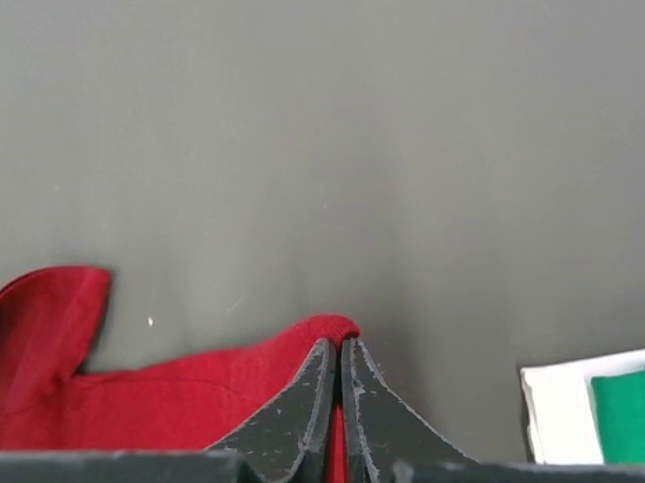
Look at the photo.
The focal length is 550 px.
camera range to pixel 554,276 ... 326 mm
camera range to pixel 455,256 ... 350 mm
camera range to pixel 351,22 ... 420 mm
camera range to pixel 511,168 ... 351 mm
